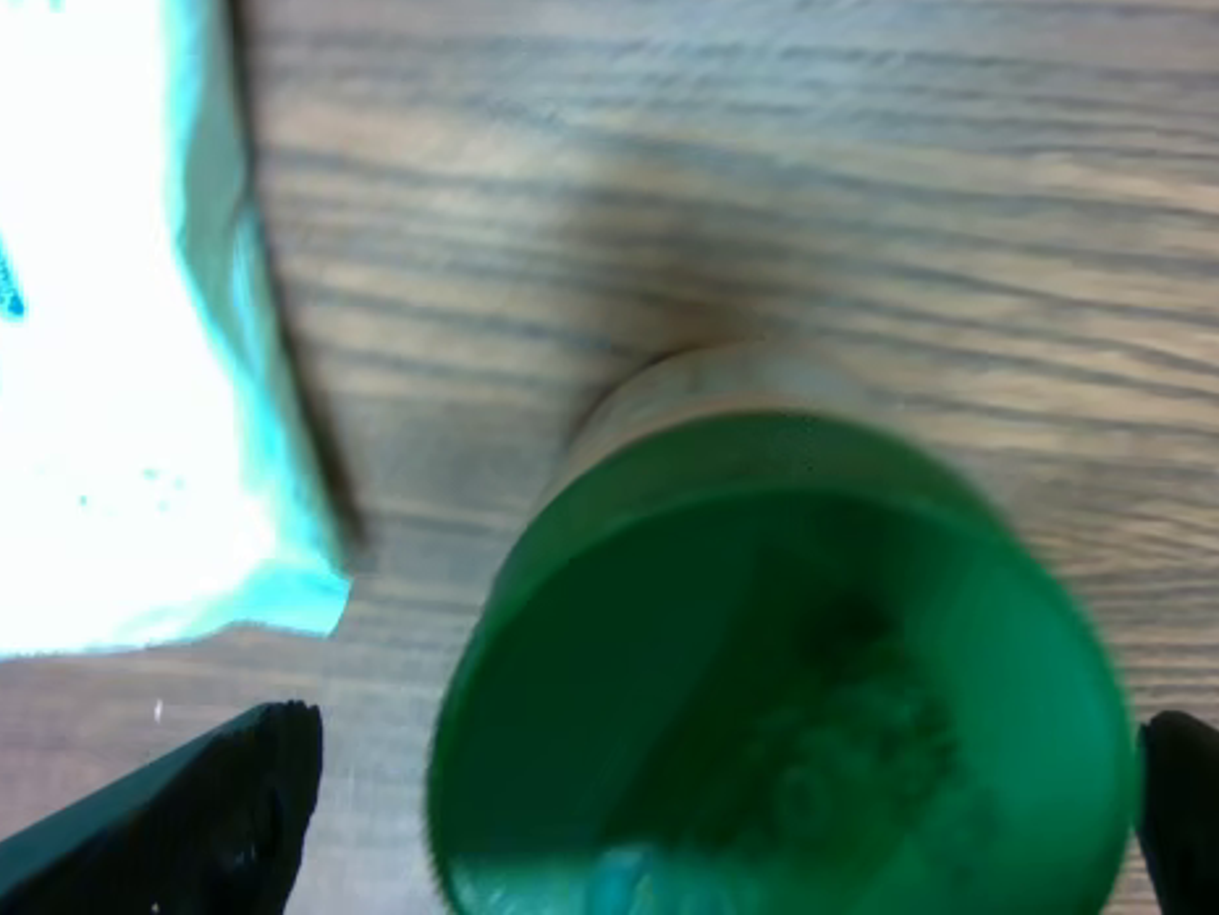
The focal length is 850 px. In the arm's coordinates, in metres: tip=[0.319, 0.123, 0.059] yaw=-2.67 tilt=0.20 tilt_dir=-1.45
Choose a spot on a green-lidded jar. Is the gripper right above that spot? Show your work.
Green-lidded jar: at (785, 719)
Where the gripper would land: (727, 752)
Offset right in the image ~ 0.004 m
Offset up in the image ~ 0.016 m
Image right, in the arm's axes = (cos(yaw), sin(yaw)) = (cos(-2.67), sin(-2.67)) = (-0.891, -0.454)
Image up, in the arm's axes = (-sin(yaw), cos(yaw)) = (0.454, -0.891)
Move = offset right * image right + offset up * image up = 0.004 * (-0.891, -0.454) + 0.016 * (0.454, -0.891) = (0.004, -0.016) m
Goal = tip + move = (0.319, 0.123) + (0.004, -0.016) = (0.323, 0.107) m
Length of the move = sqrt(0.004**2 + (-0.016)**2) = 0.016 m
Lined up (within 0.02 m)? 0.016 < 0.02, so yes
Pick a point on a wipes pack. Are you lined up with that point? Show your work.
Wipes pack: at (116, 523)
Where the gripper would land: (727, 752)
Offset right in the image ~ -0.096 m
Offset up in the image ~ 0.011 m
Image right, in the arm's axes = (cos(yaw), sin(yaw)) = (cos(-2.67), sin(-2.67)) = (-0.891, -0.454)
Image up, in the arm's axes = (-sin(yaw), cos(yaw)) = (0.454, -0.891)
Move = offset right * image right + offset up * image up = -0.096 * (-0.891, -0.454) + 0.011 * (0.454, -0.891) = (0.091, 0.034) m
Goal = tip + move = (0.319, 0.123) + (0.091, 0.034) = (0.410, 0.157) m
Length of the move = sqrt(0.091**2 + 0.034**2) = 0.097 m
Lined up (within 0.02 m)? 0.097 >= 0.02, so no
